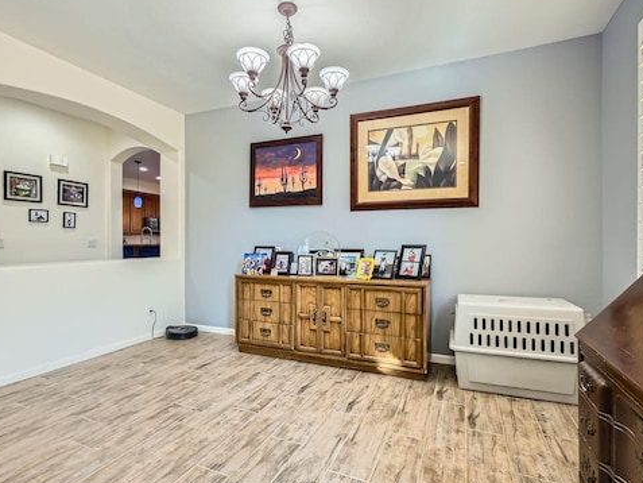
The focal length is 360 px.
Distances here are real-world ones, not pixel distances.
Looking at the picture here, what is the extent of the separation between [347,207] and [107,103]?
2656 mm

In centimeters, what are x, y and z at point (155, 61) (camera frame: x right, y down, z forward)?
(-151, -163, 318)

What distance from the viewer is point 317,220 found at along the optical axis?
12.6 feet

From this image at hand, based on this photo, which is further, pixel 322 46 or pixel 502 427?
pixel 322 46

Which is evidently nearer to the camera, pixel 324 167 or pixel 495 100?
pixel 495 100

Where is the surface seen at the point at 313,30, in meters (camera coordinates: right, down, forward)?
(-0.07, -1.61, 2.75)

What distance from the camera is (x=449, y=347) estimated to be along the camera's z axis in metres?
3.07

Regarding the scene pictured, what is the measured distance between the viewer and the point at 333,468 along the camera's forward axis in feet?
5.93

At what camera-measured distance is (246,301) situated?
3.64 m

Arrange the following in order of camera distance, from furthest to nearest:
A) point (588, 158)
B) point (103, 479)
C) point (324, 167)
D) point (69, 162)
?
point (69, 162) → point (324, 167) → point (588, 158) → point (103, 479)

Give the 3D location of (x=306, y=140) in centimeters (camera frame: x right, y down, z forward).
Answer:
(-17, -108, 386)

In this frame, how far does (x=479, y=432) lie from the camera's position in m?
2.19

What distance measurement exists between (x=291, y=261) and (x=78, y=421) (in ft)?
7.38

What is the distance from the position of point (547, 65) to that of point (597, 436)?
2979 millimetres

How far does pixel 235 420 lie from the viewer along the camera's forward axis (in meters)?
2.26

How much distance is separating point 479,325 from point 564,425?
0.77 metres

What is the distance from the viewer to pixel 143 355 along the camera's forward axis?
349 centimetres

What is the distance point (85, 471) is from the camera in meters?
1.72

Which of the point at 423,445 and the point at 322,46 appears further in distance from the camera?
the point at 322,46

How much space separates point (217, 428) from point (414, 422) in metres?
1.24

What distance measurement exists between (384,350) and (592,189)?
2112mm

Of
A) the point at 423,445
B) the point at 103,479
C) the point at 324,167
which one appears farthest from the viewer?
the point at 324,167

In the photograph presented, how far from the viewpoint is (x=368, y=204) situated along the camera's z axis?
358 centimetres
